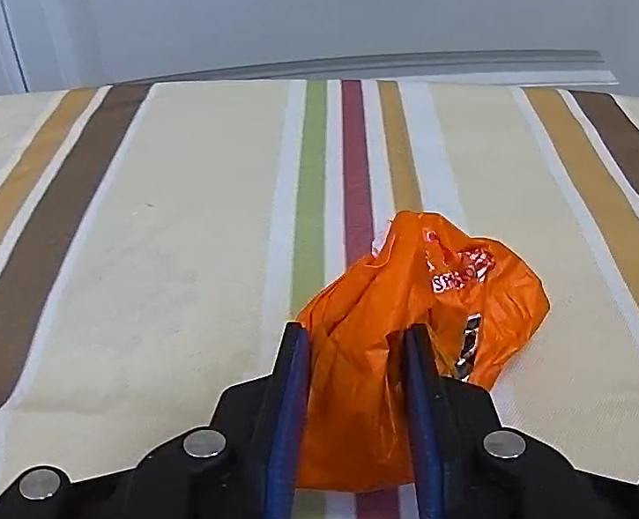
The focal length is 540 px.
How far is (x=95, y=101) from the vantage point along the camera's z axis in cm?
30.2

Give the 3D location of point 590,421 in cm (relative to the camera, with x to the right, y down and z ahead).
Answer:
(8.3, 5.2, 15.0)

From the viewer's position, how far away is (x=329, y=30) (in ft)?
1.674

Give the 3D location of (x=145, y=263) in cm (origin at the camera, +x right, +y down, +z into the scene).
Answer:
(-6.8, 0.3, 20.6)

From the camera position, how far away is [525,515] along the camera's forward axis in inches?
2.54

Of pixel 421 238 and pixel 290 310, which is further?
pixel 290 310

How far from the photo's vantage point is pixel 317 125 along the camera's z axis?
0.272 m

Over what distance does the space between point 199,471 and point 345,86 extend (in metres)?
0.262

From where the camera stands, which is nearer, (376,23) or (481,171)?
(481,171)

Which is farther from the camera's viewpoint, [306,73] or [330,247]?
[306,73]

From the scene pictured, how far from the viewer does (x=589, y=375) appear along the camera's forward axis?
0.530 feet

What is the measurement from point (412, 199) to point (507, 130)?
0.080 metres

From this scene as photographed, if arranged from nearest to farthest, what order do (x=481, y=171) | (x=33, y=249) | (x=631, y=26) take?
1. (x=33, y=249)
2. (x=481, y=171)
3. (x=631, y=26)

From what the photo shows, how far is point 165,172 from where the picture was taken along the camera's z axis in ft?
0.814

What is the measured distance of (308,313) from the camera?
12.4 centimetres

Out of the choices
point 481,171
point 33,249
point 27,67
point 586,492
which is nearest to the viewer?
point 586,492

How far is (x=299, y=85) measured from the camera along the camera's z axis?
0.304m

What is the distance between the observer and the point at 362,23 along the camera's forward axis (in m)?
0.508

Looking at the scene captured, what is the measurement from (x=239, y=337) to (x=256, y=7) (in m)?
0.406

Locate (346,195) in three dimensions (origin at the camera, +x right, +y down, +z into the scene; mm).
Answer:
(12, -27, 231)

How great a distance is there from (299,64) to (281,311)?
1.334 feet

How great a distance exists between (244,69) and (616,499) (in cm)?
52.8
